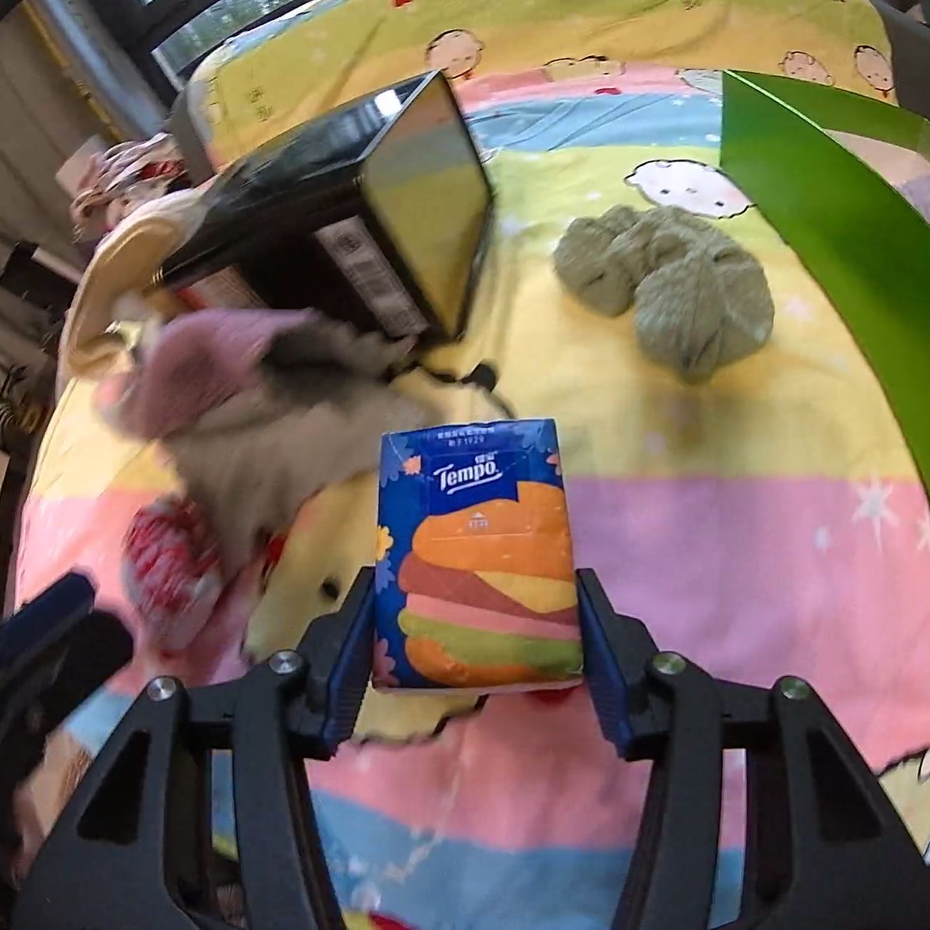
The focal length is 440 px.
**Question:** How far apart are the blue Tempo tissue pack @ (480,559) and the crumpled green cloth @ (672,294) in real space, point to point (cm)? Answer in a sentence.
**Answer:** The segment joining the blue Tempo tissue pack @ (480,559) and the crumpled green cloth @ (672,294) has a length of 10.4 centimeters.

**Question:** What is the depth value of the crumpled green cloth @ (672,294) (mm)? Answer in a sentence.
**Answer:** The distance from the camera to the crumpled green cloth @ (672,294) is 128 millimeters.

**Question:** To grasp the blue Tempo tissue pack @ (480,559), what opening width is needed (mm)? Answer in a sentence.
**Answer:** Edge to edge, the blue Tempo tissue pack @ (480,559) spans 48 millimeters.

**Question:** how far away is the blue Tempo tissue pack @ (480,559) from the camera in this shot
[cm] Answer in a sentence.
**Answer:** The camera sees the blue Tempo tissue pack @ (480,559) at a depth of 10.3 centimeters.

